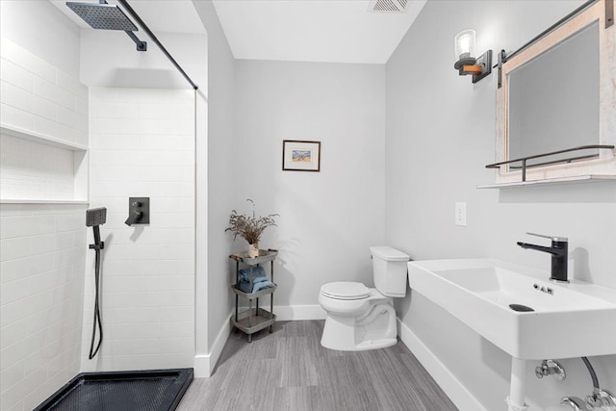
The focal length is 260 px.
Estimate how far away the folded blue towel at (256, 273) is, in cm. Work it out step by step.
Opposite edges: (238, 274), (265, 273)
True size ≈ 23.5 cm
Size in pixels = √((265 − 238)² + (274 − 273)²) = 27 px
Distance = focal length × true size ÷ size in pixels = 260 × 23.5 ÷ 27 = 226.3 cm
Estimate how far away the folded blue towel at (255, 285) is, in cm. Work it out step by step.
Opposite edges: (236, 288), (273, 282)
True size ≈ 31.8 cm
Size in pixels = √((273 − 236)² + (288 − 282)²) = 37 px
Distance = focal length × true size ÷ size in pixels = 260 × 31.8 ÷ 37 = 223.5 cm
